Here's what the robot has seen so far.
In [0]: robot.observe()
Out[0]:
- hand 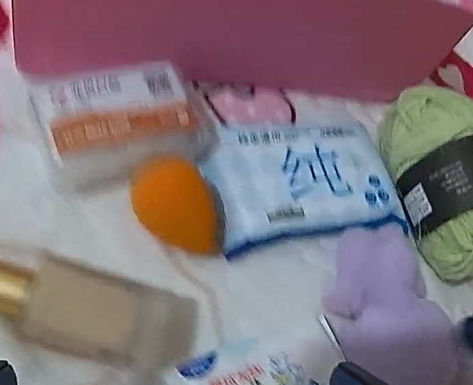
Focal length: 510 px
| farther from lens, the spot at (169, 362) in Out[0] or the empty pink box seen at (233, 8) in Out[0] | The empty pink box seen at (233, 8) in Out[0]. |
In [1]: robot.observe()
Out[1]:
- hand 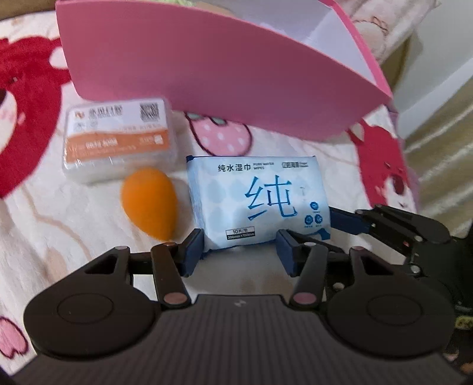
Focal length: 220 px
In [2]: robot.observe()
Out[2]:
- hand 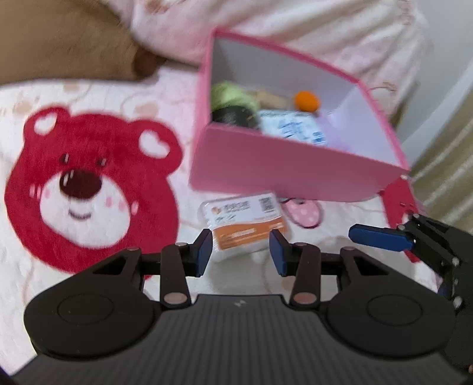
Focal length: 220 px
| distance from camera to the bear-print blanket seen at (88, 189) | 19.0 centimeters. |
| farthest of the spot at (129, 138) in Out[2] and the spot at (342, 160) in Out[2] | The spot at (129, 138) in Out[2]. |
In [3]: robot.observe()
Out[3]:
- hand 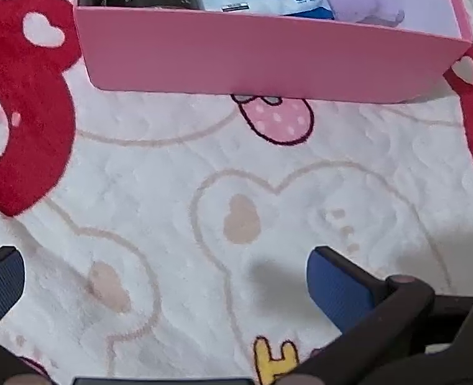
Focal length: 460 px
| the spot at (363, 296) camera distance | 10.7 centimeters. |
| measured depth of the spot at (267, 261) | 32.8 centimeters. |
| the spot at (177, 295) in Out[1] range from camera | 6.3 centimeters. |
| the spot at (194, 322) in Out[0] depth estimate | 24.4 centimeters. |
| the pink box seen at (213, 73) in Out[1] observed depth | 14.6 centimeters. |
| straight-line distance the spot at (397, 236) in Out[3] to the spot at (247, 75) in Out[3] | 17.0 centimeters. |
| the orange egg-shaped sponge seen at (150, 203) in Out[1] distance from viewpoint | 13.5 centimeters. |
